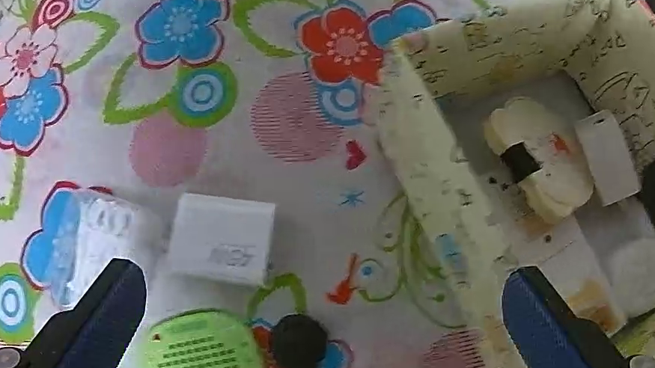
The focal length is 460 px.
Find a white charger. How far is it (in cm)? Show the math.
Pixel: (222, 235)
Opposite edges: (215, 279), (226, 198)
Span in the image = √((226 − 215)² + (279 − 198)²) = 82 px
Real span ≈ 4.5 cm
Depth = focal length × real span / span in the image = 460 × 4.5 / 82 = 25.2 cm
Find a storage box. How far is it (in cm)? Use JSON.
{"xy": [596, 33], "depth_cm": 23.9}
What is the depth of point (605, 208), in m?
0.25
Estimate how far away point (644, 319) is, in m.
0.21
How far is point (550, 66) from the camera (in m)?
0.27
